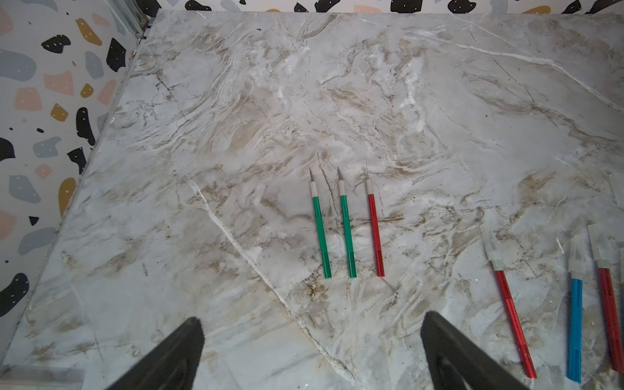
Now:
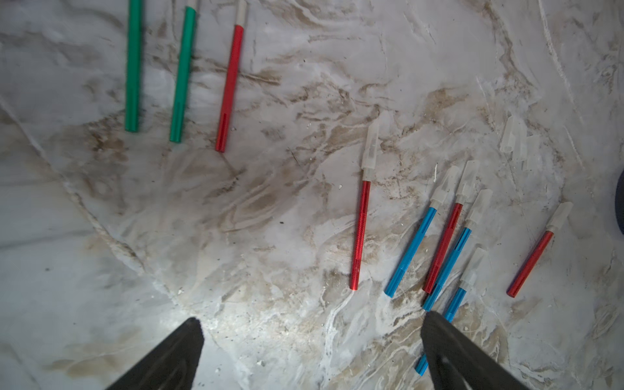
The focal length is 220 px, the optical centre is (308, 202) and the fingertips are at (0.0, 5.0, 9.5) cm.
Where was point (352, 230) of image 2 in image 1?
[504, 317]
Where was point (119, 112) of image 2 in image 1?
[318, 267]
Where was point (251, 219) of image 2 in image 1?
[417, 324]
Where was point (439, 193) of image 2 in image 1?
[575, 263]
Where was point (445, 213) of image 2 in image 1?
[593, 280]
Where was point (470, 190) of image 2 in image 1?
[608, 252]
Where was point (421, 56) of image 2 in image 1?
[497, 161]
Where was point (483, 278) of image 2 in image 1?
out of view
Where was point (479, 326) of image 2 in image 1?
out of view
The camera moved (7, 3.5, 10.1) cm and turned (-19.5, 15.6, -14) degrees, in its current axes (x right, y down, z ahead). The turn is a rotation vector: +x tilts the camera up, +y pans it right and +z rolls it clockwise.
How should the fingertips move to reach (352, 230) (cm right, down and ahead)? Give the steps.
Match in image 1: (504, 317)
Lens distortion: small, but non-square pixels can throw off triangulation
Estimated depth ≈ 20.7 cm
Right of the camera = (x - centre x) · depth / focal length = (352 - 308) · 20.7 / 220 = 4.1 cm
Down from the camera = (y - centre y) · depth / focal length = (230 - 202) · 20.7 / 220 = 2.6 cm
From the fingertips = (right, down, depth) - fingertips = (4.1, 2.6, 20.7) - (0.0, 5.0, 9.5) = (4.1, -2.4, 11.2) cm
If I closed now, would that point be between the fingertips? no
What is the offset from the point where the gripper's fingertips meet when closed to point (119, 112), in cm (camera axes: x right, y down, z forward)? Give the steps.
Match in image 1: (318, 267)
Lens distortion: small
Without the rotation = (318, 267) rotated by (19.5, -15.6, 14) degrees = (251, 184)
Disparity in x = 251 - 119 = 132 px
Pixels from centre = 251 - 308 = -57 px
Depth = (focal length · move right - pixels from centre · move ahead) / disparity = (220 · 7 - (-57) · 10.1) / 132 = (1540 - (-575.7)) / 132 = 2115.7 / 132 = 16.0 cm
Right of the camera ≈ -13.8 cm
Down from the camera ≈ -6.2 cm
From the fingertips = (right, down, depth) - fingertips = (-13.8, -6.2, 16.0) - (0.0, 5.0, 9.5) = (-13.8, -11.2, 6.5) cm
If I closed now, would that point be between the fingertips? no
